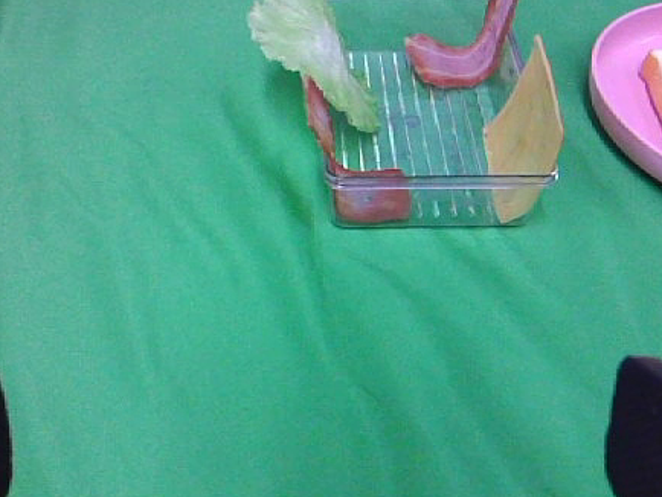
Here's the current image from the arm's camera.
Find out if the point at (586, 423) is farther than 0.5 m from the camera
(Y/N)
N

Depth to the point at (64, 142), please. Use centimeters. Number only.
49.4

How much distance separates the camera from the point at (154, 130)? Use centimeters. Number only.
50.4

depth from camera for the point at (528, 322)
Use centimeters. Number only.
42.4

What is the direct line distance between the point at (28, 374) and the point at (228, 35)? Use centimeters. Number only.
29.9

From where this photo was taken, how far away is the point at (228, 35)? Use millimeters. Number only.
569

